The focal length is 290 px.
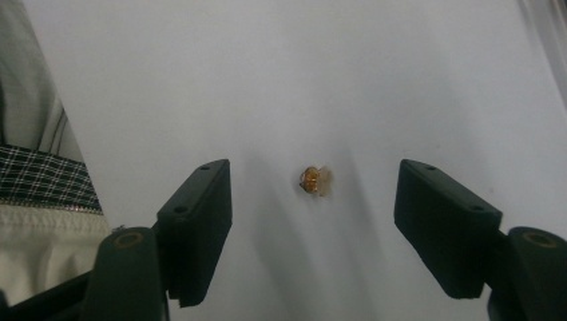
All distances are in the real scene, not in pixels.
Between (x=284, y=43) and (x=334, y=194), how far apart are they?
6.8 cm

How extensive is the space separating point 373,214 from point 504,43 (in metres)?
0.09

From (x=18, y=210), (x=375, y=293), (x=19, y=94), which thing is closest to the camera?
(x=375, y=293)

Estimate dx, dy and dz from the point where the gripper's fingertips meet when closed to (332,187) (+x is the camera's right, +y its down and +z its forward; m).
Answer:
(0.012, 0.005, 0.012)

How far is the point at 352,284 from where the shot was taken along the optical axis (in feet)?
0.41

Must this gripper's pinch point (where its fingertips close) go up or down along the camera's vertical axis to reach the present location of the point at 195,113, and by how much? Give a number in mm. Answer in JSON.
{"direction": "up", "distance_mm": 27}

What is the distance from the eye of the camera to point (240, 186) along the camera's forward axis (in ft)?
0.41

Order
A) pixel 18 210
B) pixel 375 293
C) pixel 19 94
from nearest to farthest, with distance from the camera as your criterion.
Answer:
pixel 375 293
pixel 18 210
pixel 19 94

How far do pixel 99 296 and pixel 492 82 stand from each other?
0.507 ft

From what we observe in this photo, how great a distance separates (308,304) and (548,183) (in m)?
0.12

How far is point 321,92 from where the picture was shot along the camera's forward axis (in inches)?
4.91

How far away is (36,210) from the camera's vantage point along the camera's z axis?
166 mm

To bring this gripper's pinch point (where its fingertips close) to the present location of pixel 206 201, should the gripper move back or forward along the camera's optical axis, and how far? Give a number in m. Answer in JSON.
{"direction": "back", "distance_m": 0.036}

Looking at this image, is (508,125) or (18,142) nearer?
(508,125)

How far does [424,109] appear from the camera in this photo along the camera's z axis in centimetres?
12.5

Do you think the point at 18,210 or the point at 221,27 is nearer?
the point at 221,27

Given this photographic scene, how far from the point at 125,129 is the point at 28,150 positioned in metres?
0.09

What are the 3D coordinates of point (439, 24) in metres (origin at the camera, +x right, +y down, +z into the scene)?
(0.068, -0.059, 0.125)

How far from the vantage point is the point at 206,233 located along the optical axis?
2.94 inches

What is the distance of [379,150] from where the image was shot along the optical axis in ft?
0.41

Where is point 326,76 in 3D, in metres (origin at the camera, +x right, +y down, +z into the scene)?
(0.019, -0.036, 0.125)

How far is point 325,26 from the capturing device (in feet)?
0.41

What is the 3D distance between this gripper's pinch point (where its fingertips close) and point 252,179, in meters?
0.03

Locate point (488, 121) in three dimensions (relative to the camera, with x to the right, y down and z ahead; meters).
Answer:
(0.089, -0.017, 0.125)

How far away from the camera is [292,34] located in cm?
12.5

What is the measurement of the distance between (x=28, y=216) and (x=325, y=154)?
6.75 inches

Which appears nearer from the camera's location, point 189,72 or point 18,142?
point 189,72
